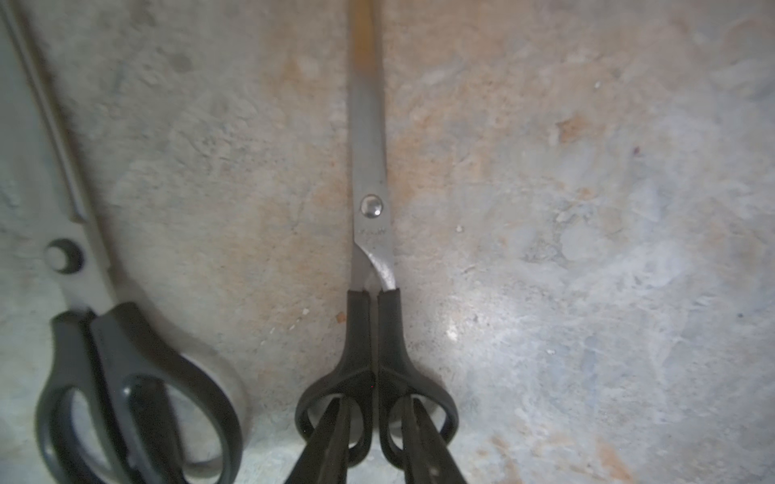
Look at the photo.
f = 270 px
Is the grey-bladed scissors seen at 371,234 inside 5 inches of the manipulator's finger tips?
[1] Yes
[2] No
[1] Yes

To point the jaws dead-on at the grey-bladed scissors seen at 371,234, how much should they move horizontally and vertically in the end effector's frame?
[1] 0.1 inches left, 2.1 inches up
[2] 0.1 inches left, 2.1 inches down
[1] 0.1 inches left, 2.1 inches up

